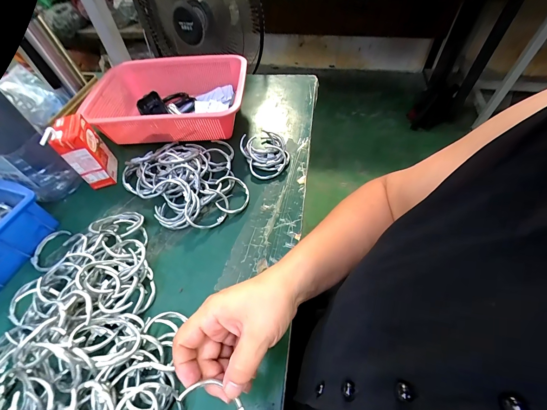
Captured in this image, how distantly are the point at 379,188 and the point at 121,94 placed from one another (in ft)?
1.850

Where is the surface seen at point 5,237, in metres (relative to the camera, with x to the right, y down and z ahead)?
(-0.365, 0.045, 0.358)

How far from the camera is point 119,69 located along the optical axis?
1.836 feet

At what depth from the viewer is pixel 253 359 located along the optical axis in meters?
0.202

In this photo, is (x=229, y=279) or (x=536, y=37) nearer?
(x=229, y=279)

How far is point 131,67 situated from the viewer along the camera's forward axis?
1.892ft

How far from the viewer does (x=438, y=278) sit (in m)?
0.169

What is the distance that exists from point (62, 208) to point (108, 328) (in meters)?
0.265

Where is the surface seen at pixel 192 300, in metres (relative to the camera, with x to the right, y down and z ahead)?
(-0.105, 0.124, 0.342)

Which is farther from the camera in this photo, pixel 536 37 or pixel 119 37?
pixel 536 37

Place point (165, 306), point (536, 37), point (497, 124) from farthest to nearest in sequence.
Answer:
1. point (536, 37)
2. point (165, 306)
3. point (497, 124)

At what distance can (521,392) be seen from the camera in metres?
0.123

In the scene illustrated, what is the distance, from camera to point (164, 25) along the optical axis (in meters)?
0.729

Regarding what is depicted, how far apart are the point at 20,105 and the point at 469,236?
0.743 m

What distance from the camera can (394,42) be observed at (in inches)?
77.88

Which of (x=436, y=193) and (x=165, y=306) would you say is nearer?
(x=436, y=193)

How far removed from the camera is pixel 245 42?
0.667 metres

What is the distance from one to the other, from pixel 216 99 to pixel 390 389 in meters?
0.552

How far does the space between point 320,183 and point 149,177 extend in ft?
3.435

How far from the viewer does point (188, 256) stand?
1.252ft

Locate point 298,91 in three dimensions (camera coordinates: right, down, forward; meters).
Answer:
(0.058, -0.265, 0.612)

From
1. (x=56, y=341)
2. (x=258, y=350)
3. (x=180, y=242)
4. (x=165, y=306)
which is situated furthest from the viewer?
(x=180, y=242)

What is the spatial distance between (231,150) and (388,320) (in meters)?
0.399
